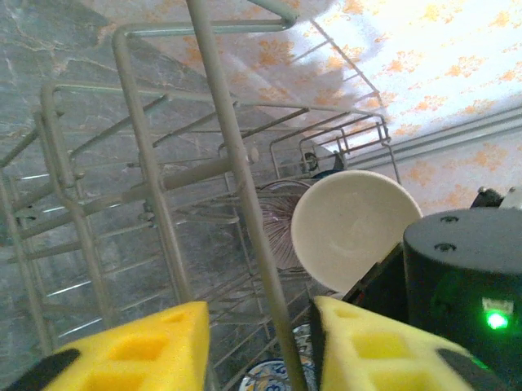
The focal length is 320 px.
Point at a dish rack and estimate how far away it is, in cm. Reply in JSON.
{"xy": [254, 313], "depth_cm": 42.4}
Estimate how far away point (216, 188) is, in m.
0.42
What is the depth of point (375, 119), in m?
0.61
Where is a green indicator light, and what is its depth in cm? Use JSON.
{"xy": [497, 321], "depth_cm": 9.2}
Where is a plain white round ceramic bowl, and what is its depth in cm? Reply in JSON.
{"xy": [351, 219], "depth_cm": 30.8}
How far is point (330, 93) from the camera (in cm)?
51.6
